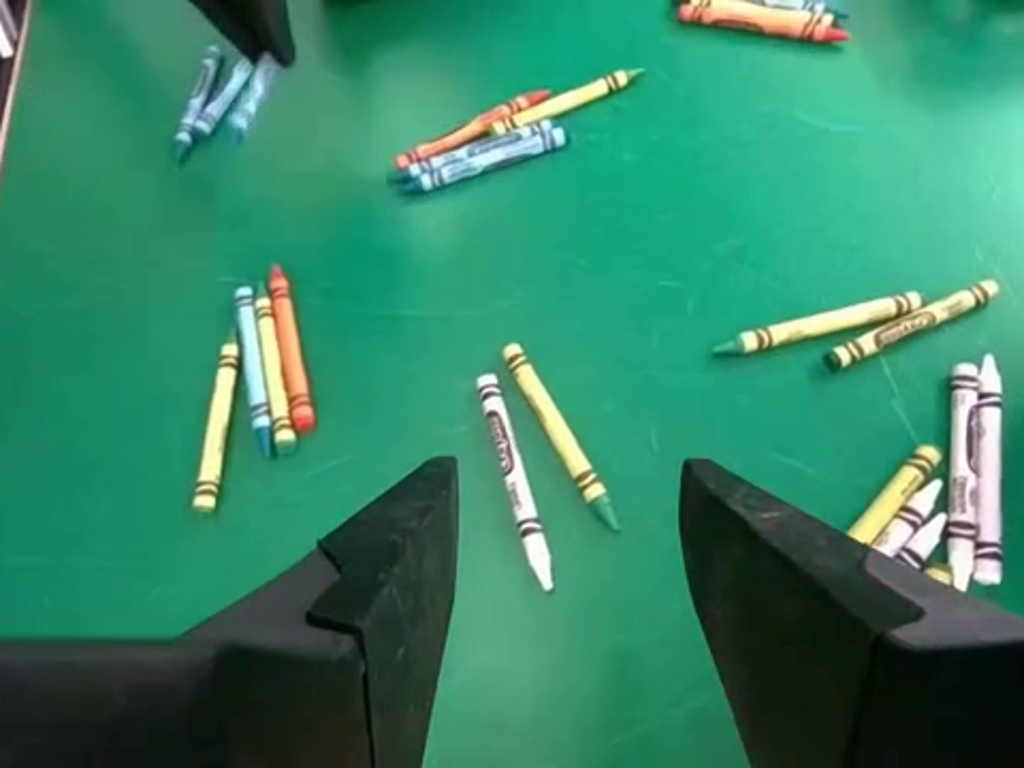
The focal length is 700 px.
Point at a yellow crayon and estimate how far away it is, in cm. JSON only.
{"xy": [961, 301], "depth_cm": 28.8}
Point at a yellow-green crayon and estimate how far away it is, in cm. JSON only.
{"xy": [227, 376], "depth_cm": 31.2}
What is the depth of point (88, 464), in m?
0.307
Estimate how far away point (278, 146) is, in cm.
38.4
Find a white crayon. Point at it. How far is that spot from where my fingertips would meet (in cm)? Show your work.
Where the fingertips would meet: pixel (587, 498), depth ≈ 10.9 cm
White crayon: pixel (487, 385), depth ≈ 29.6 cm
Forward = object depth - fingertip depth = 29.6 - 10.9 = 18.7 cm
Right of the fingertips ≈ -2.4 cm
Down from the fingertips ≈ -1.6 cm
Distance = √(forward² + right² + down²) = √(18.7² + (-2.4)² + (-1.6)²) = 18.9 cm
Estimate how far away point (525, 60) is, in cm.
39.3
